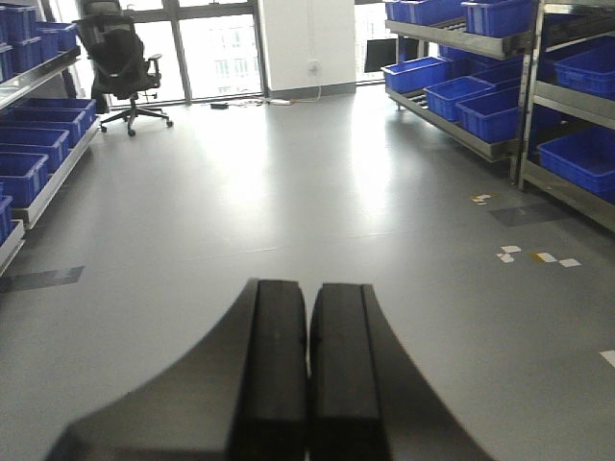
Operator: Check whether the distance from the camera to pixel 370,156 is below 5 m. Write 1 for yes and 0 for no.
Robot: 1
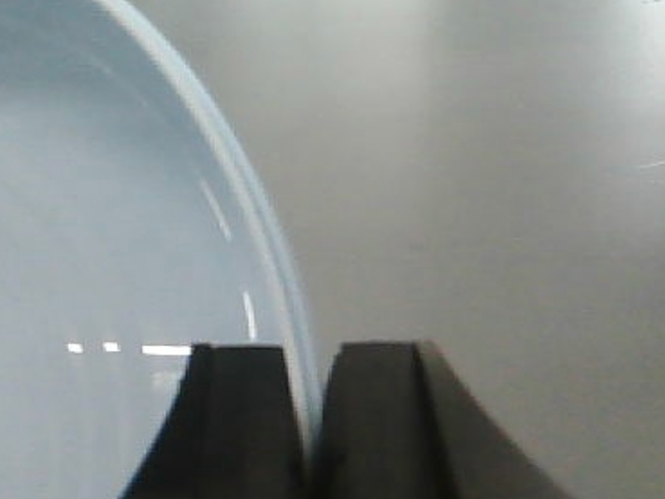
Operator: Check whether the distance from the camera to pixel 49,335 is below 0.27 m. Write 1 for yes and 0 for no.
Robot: 1
